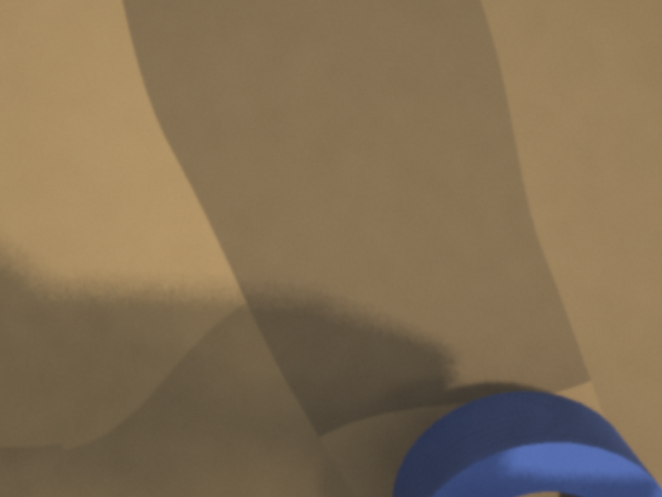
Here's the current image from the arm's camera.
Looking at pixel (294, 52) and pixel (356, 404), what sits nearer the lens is pixel (294, 52).
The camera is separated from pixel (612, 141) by 135 millimetres.
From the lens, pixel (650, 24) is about 129 millimetres away.
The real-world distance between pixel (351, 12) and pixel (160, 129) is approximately 40 millimetres.
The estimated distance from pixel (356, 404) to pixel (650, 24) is 91 millimetres.
